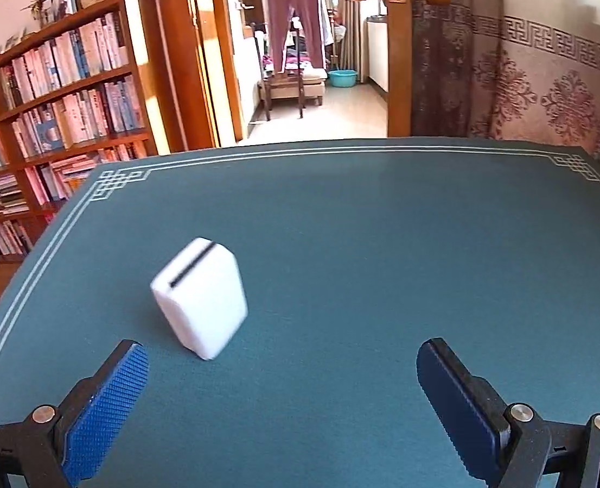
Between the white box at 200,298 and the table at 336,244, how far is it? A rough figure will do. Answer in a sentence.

In the real scene, the table at 336,244 and the white box at 200,298 are separated by 13cm, point to point.

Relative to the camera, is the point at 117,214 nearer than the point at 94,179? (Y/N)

Y

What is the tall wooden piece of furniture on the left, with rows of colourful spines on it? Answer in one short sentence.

It is a bookshelf filled with books.

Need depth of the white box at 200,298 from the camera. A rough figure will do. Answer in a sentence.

Seen from the camera, the white box at 200,298 lies at a depth of 17cm.

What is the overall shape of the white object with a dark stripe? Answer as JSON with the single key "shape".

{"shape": "rectangular box"}

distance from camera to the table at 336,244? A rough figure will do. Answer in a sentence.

Looking through the camera, the table at 336,244 is about 27cm away.

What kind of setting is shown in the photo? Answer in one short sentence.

It is an indoor room in what looks like a home.

